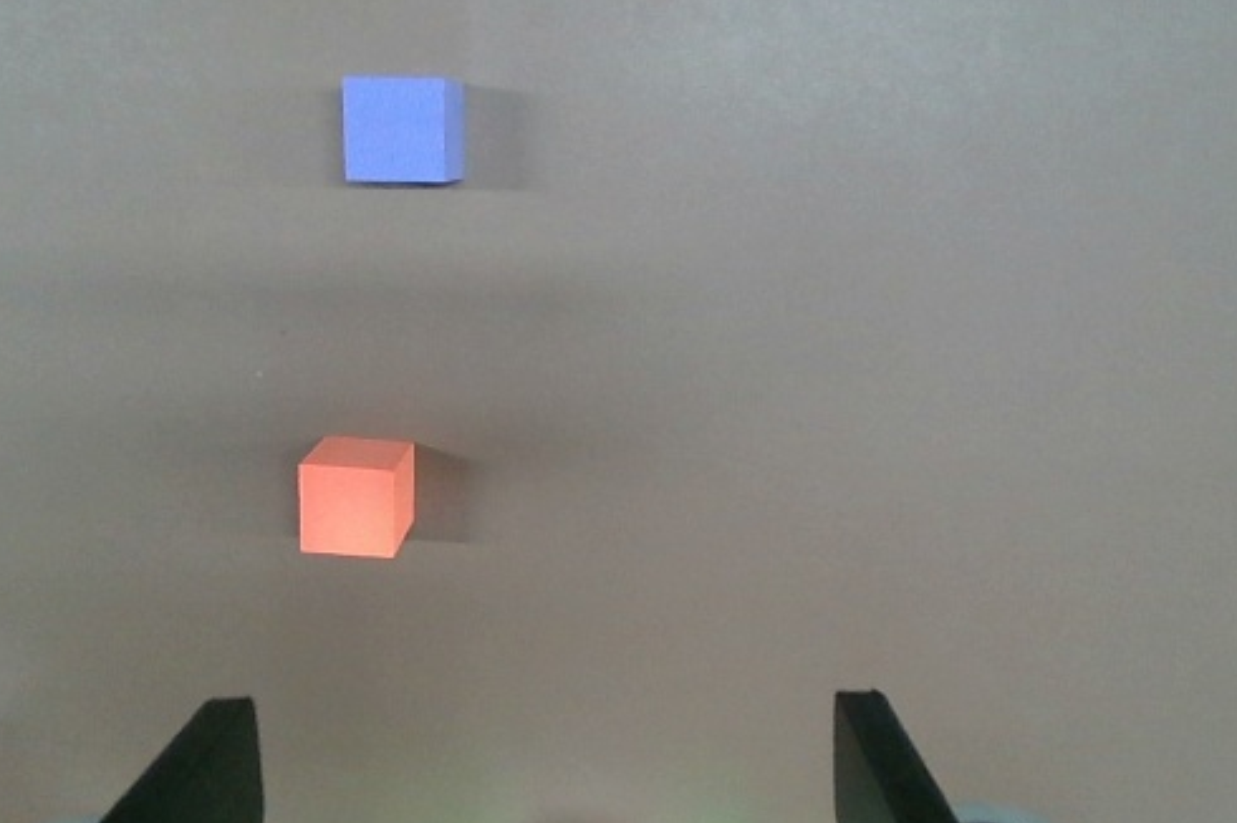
**How wide is the blue block at (400, 122), so I know how far to open the claw?
1. 9.6 in 2. 6.3 in 3. 4.1 in 4. 2.7 in**
4

**At what distance from the camera does the orange block at (357, 483) appear?
1. 24.4 in 2. 34.5 in**
1

**Using depth, how far is the orange block at (357, 483) from the blue block at (400, 122)?
1. 8.9 in 2. 2.7 in 3. 1.5 in 4. 4.9 in**
1

